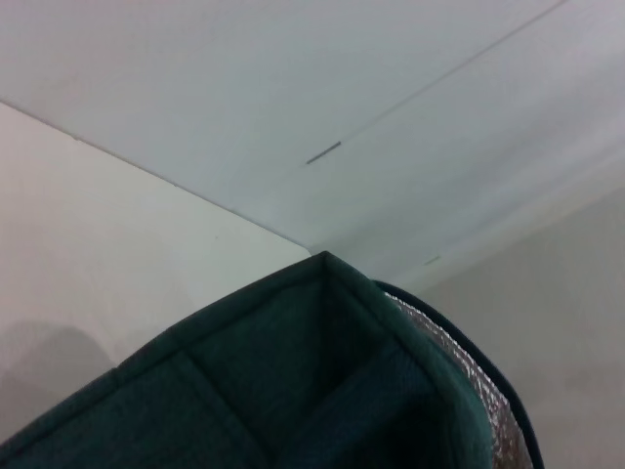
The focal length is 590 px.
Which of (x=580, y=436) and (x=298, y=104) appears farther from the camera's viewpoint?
(x=580, y=436)

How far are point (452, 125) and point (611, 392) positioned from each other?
0.90 meters

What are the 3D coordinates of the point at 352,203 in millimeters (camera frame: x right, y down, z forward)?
(59, -43, 766)

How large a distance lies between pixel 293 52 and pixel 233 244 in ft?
0.77

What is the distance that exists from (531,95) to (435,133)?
0.397 feet

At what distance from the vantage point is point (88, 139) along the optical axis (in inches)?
17.47

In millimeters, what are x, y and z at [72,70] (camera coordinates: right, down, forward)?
(-146, -104, 376)

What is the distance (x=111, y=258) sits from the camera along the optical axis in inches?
15.91

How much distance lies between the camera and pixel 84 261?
1.228 ft

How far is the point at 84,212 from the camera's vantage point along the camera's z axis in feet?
1.31

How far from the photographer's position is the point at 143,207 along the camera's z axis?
478 mm

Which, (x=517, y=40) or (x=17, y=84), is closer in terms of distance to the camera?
(x=17, y=84)

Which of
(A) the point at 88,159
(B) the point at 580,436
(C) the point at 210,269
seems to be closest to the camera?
(A) the point at 88,159

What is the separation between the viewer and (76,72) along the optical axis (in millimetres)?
379

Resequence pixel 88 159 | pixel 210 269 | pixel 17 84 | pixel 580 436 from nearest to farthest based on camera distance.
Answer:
pixel 17 84 → pixel 88 159 → pixel 210 269 → pixel 580 436

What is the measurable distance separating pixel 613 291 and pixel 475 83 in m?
0.90

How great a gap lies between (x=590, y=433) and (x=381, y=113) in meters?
1.03

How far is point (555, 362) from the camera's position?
4.312ft

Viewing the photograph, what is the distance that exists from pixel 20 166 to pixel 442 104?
41.1 centimetres

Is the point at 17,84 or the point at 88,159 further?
the point at 88,159

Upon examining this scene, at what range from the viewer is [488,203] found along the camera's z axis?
1010mm

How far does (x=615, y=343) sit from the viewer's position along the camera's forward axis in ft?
4.22

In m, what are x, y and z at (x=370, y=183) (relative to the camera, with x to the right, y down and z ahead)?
(0.079, -0.066, 0.727)
